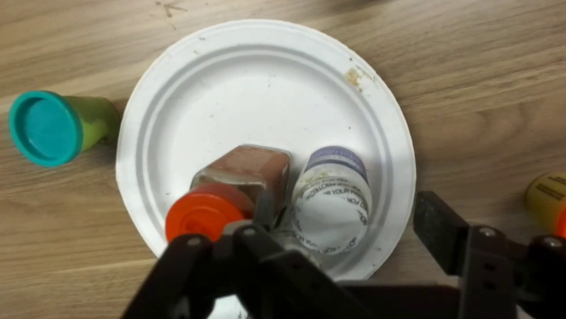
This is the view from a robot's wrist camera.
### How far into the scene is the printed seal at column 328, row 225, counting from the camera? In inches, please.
6.6

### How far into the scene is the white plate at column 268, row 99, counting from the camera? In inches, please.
9.6

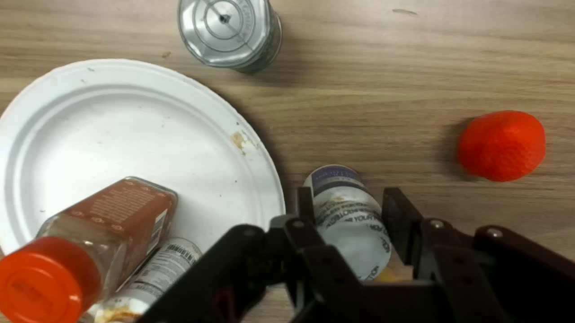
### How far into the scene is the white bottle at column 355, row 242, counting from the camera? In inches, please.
5.9

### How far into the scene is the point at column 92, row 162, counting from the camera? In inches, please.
9.7

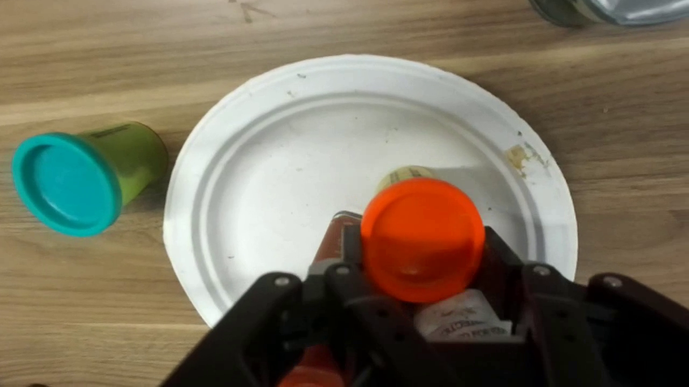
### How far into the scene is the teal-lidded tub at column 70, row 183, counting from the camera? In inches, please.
7.3

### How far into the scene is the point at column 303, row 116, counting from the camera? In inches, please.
7.6

